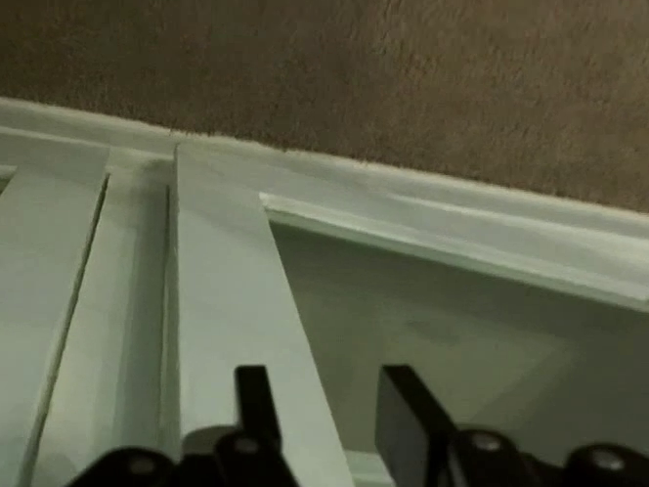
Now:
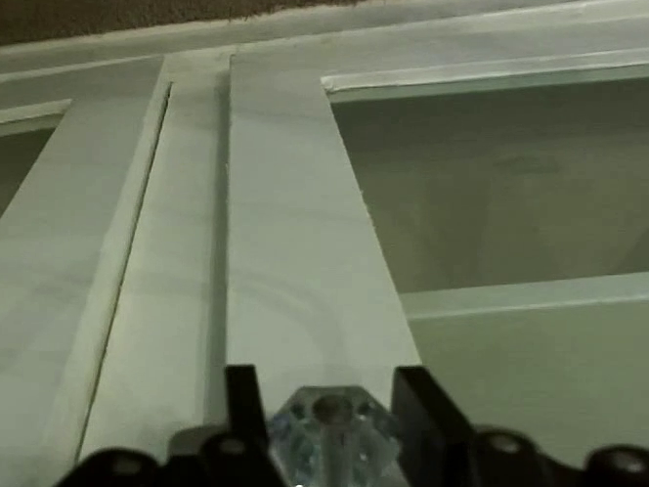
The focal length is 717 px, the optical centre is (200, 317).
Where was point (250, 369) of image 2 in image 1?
on the gripper
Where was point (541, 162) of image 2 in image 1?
[413, 330]
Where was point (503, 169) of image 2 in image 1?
[381, 328]
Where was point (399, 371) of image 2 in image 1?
on the gripper
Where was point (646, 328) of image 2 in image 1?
out of view
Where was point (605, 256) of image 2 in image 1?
hidden
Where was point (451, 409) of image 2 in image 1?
on the gripper
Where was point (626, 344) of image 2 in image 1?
out of view
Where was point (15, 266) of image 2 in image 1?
out of view
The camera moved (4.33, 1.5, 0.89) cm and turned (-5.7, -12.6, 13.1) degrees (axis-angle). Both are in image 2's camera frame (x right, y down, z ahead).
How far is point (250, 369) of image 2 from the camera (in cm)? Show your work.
In image 1: it moves with the camera, so can't triangulate
Estimated depth ~ 16.2 cm
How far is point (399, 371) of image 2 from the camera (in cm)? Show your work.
In image 1: it moves with the camera, so can't triangulate
Estimated depth ~ 16.2 cm
